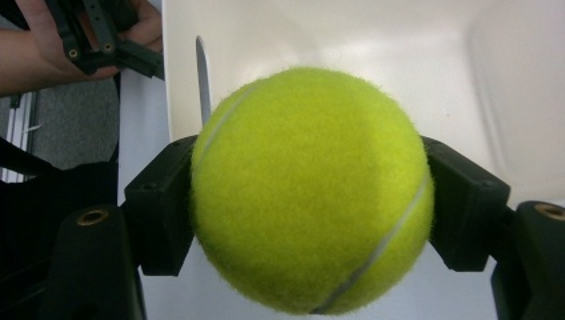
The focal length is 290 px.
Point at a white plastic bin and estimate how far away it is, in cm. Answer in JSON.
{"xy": [464, 56], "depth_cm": 26.5}
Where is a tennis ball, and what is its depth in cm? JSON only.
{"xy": [312, 186], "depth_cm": 6.6}
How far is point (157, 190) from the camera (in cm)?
6.9
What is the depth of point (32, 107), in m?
1.149
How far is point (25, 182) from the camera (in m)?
0.446
